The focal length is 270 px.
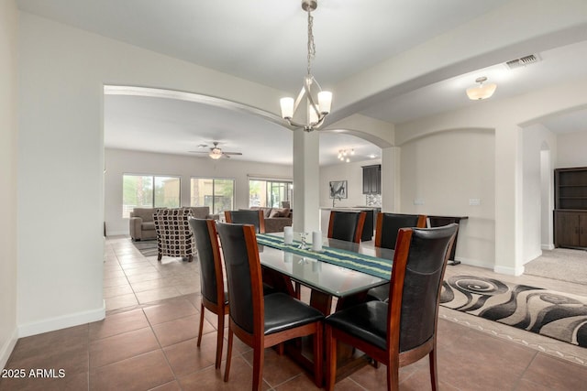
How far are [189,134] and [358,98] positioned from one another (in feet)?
14.3

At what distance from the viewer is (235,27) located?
93.5 inches

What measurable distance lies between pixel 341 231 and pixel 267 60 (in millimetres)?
2052

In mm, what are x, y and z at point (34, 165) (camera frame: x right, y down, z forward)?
(-2181, -255, 2242)

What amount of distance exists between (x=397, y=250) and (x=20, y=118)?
9.89ft

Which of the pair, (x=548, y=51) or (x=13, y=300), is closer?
(x=13, y=300)

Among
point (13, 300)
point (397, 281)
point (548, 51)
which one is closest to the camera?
point (397, 281)

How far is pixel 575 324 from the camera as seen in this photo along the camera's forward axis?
2395 millimetres

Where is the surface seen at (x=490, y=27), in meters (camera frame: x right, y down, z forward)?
(1.62, -1.39, 2.19)

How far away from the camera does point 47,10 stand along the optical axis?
86.3 inches

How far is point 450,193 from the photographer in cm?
476

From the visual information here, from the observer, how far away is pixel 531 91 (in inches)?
145

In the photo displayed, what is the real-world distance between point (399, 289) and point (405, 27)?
2.30m

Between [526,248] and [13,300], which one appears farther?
[526,248]

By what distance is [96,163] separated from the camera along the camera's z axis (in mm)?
2484

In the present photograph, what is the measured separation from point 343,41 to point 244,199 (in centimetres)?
829

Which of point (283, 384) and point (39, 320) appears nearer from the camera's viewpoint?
point (283, 384)

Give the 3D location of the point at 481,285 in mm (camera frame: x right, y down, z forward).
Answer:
(2446, 1166, 3457)

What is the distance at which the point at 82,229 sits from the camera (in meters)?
2.42

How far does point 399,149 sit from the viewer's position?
5488 millimetres

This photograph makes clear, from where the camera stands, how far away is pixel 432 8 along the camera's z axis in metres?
2.13

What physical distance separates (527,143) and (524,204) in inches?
43.2

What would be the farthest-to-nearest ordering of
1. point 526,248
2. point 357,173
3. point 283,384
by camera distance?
point 357,173
point 526,248
point 283,384
